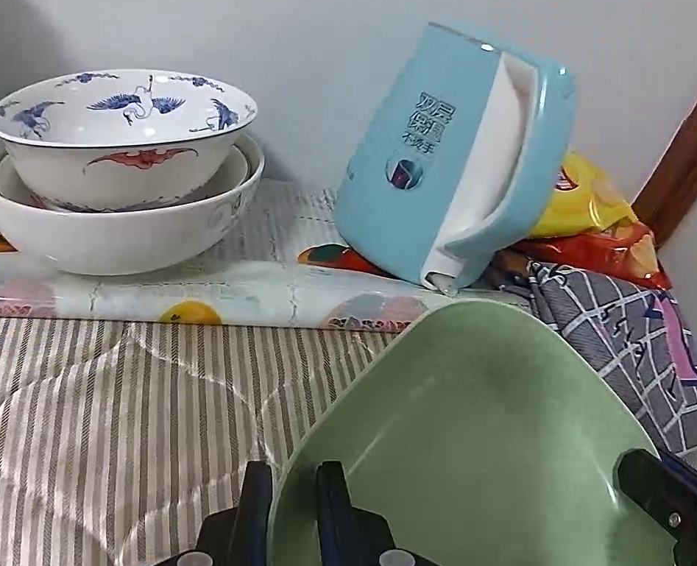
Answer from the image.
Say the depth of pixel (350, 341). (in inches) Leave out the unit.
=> 12.2
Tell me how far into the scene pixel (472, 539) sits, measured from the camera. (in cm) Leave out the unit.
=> 13.6
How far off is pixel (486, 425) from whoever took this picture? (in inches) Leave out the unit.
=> 6.3
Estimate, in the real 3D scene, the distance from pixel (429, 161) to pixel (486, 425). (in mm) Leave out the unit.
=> 206
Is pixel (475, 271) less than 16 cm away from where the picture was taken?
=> no
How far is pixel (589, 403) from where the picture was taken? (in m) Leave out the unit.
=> 0.158
